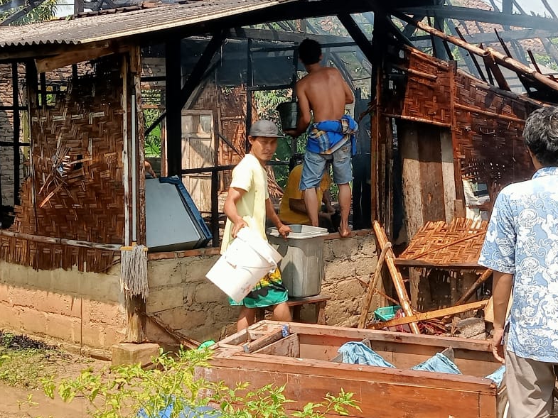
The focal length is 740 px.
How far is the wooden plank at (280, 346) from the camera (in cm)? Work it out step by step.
Endpoints: (256, 352), (300, 352)
Physical size ≈ 29.2 cm
Size in pixels = 300 − 256 = 44 px
Distance = focal length × physical size / size in pixels = 740 × 29.2 / 44 = 491.1 cm
